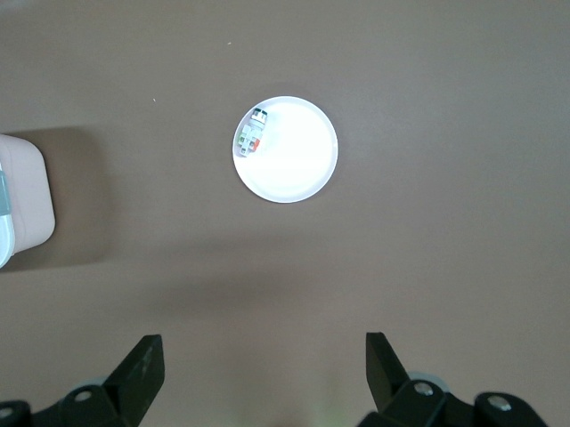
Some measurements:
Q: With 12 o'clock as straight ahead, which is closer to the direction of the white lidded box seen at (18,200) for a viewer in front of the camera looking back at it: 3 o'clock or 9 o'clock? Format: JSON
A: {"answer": "3 o'clock"}
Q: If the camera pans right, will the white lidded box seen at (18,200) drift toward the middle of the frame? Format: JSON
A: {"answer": "no"}
